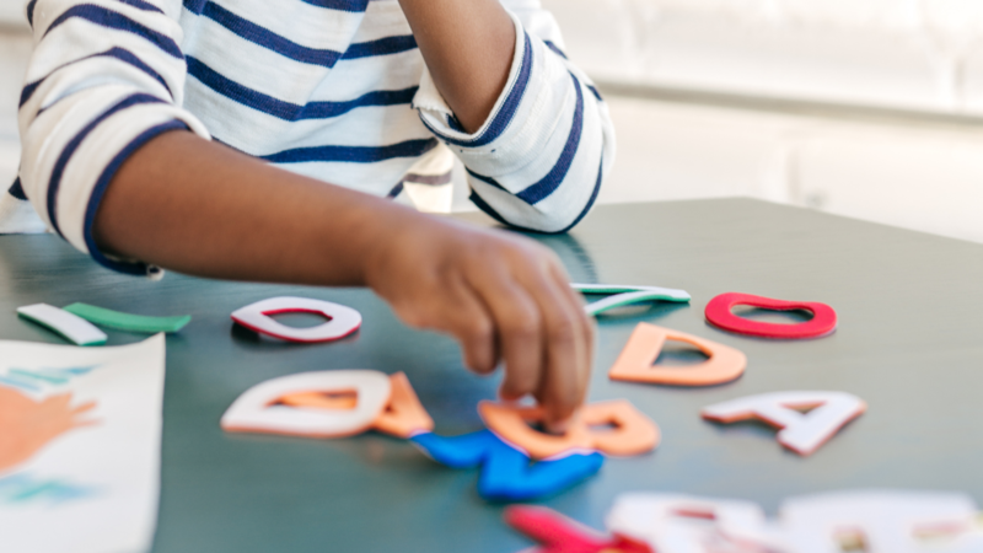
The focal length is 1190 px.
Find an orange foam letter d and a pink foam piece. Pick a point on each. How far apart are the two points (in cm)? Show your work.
Orange foam letter d: at (675, 375), depth ≈ 46.9 cm
Pink foam piece: at (764, 328), depth ≈ 53.2 cm
Gap across the image ≈ 5.2 cm
Depth gap = 53.2 - 46.9 = 6.3 cm
Straight-line distance = √(gap across the image² + depth gap²) = √(5.2² + 6.3²) = 8.2 cm
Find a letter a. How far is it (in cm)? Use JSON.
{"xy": [793, 418], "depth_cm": 42.6}
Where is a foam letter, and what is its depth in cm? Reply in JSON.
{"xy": [506, 465], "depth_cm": 38.6}
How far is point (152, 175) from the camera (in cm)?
49.1
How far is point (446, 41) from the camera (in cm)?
72.9
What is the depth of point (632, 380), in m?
0.470
